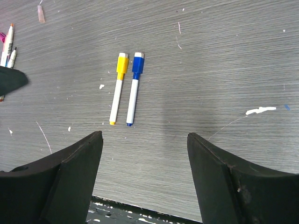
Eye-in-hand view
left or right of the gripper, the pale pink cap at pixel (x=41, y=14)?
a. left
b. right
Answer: a
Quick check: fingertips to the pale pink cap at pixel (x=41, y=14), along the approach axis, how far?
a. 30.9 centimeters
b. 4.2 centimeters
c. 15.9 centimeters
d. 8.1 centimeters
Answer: a
